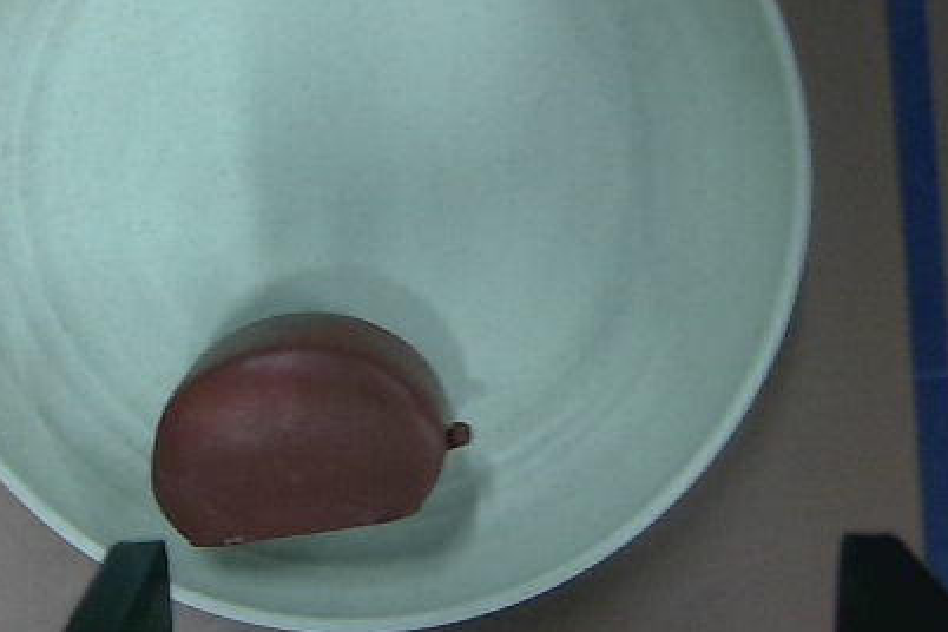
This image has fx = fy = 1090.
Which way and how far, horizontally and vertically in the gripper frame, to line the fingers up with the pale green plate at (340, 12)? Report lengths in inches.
Move the gripper 1.1 in to the left and 3.3 in up.
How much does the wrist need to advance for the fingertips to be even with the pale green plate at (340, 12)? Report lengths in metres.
Looks like 0.104 m.
